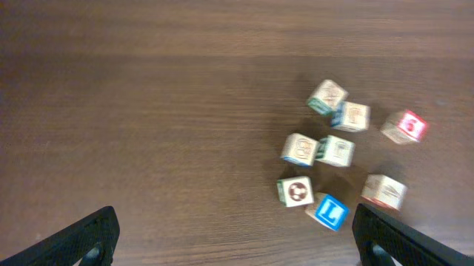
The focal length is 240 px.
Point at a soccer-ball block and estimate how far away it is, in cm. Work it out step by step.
Pixel: (295, 191)
Opposite edges: (278, 194), (311, 188)
Apparent size = sqrt((311 - 278)^2 + (194 - 188)^2) = 34 px
Physical size: about 3.8 cm
Depth = focal length * physical size / apparent size = 240 * 3.8 / 34 = 26.8 cm
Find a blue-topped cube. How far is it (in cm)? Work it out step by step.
Pixel: (328, 210)
Opposite edges: (320, 222), (336, 198)
Apparent size = sqrt((336 - 320)^2 + (222 - 198)^2) = 29 px
Physical size: about 3.2 cm
Depth = focal length * physical size / apparent size = 240 * 3.2 / 29 = 26.5 cm
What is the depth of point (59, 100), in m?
0.304
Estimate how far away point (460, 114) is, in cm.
33.7
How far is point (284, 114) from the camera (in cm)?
32.0
